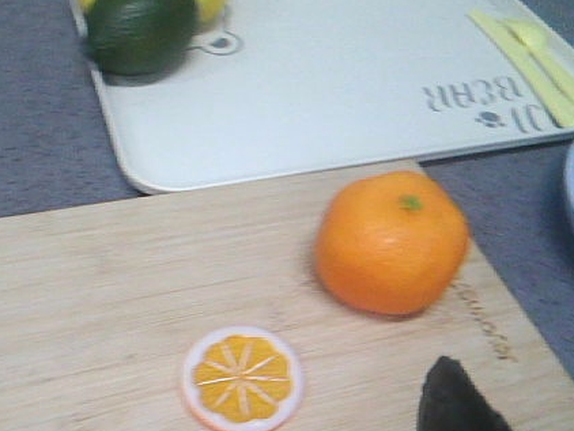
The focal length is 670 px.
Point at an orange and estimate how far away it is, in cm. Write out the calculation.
Location: (391, 249)
Edge pixels: (358, 308), (424, 175)
Size in the image = √((424 − 358)² + (308 − 175)²) = 148 px
Actual size ≈ 7.4 cm
Depth = focal length × actual size / size in the image = 670 × 7.4 / 148 = 33.5 cm
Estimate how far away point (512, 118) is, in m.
0.487
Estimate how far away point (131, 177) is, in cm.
40.2
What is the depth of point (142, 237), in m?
0.366
